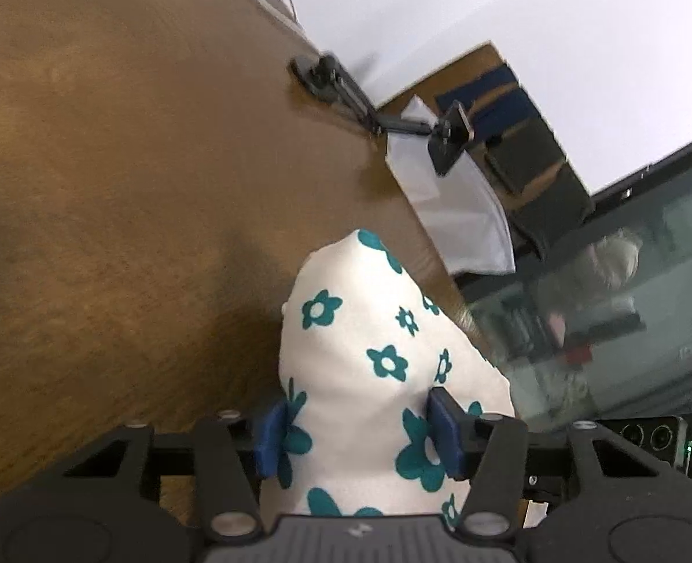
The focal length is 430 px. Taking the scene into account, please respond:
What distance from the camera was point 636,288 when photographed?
1024mm

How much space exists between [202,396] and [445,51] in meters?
1.13

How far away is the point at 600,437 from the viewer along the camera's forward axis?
0.255ft

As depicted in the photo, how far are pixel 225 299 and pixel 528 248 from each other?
704 mm

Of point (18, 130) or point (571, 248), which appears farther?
point (571, 248)

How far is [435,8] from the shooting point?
865 mm

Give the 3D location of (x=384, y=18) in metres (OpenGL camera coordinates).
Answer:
(0.081, 0.590, -0.831)

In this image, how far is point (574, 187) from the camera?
2.351 feet

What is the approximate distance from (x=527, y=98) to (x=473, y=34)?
0.37 m

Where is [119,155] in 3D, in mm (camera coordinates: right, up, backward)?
(-97, 55, -161)

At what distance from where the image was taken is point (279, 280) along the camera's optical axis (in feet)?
0.68

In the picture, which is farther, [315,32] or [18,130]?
[315,32]

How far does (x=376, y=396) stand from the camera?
0.413 feet

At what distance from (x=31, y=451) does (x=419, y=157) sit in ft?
2.17

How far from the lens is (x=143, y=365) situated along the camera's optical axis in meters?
0.13

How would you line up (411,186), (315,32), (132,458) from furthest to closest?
(315,32)
(411,186)
(132,458)

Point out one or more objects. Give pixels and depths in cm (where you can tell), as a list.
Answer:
- white bag (449, 201): 65.9 cm
- brown wooden table (73, 166): 14.0 cm
- dark glass cabinet (680, 282)

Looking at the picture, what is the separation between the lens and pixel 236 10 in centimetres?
32.4
